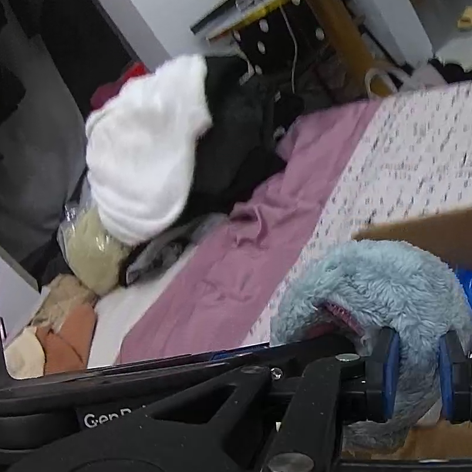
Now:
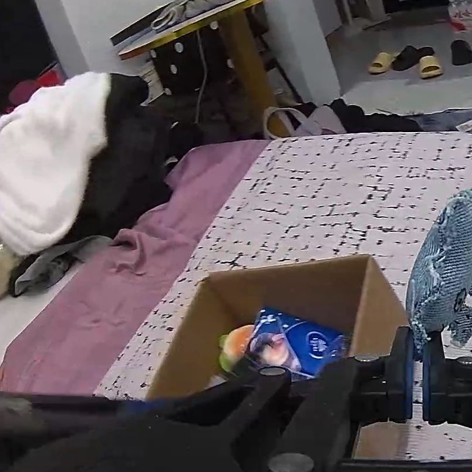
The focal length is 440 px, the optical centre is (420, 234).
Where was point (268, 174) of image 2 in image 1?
[388, 132]
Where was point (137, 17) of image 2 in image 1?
[215, 3]
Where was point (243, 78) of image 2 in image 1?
[337, 45]
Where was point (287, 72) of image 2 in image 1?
[377, 36]
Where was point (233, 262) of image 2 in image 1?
[367, 221]
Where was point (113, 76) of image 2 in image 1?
[206, 58]
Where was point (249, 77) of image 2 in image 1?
[343, 43]
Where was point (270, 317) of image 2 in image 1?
hidden
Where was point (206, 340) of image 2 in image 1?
hidden
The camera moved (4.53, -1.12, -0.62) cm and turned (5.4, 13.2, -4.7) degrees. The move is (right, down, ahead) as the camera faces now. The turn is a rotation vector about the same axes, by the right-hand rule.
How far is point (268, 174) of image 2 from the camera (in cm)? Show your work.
Same point in image 1: (388, 132)
Lens distortion: too large to triangulate
Depth by eye ≈ 63.8 cm
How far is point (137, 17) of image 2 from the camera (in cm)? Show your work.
Same point in image 1: (215, 3)
Lens distortion: too large to triangulate
Depth by eye ≈ 128.8 cm
